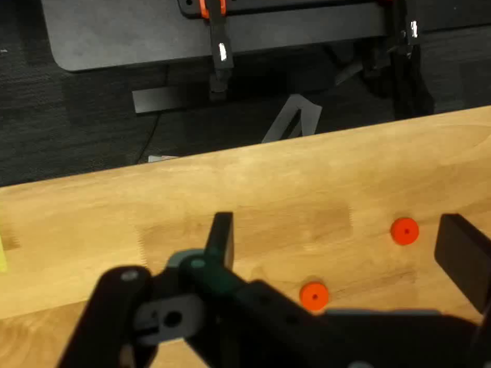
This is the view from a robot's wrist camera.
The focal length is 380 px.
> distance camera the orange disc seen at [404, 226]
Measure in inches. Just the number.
20.0
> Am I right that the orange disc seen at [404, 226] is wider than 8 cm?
No
